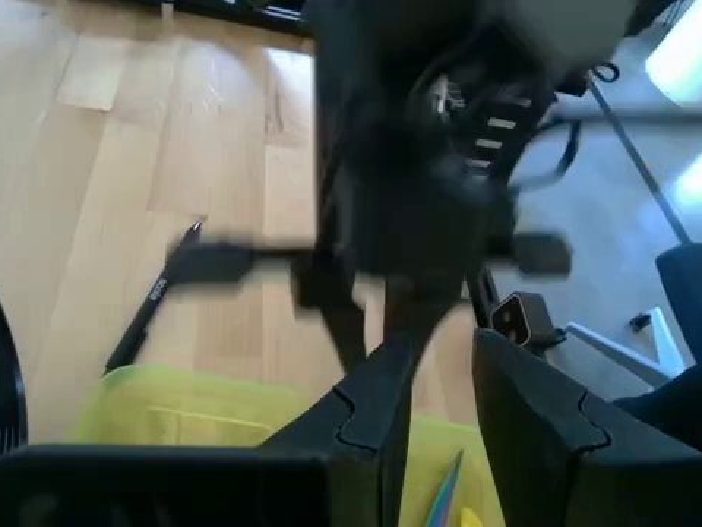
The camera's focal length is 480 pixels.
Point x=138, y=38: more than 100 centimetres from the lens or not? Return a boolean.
False
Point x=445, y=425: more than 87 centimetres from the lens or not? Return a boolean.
False
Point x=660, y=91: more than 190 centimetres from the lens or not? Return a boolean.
True
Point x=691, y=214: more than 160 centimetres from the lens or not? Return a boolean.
True
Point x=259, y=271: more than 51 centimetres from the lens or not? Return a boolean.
False
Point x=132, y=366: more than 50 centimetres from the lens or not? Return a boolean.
False
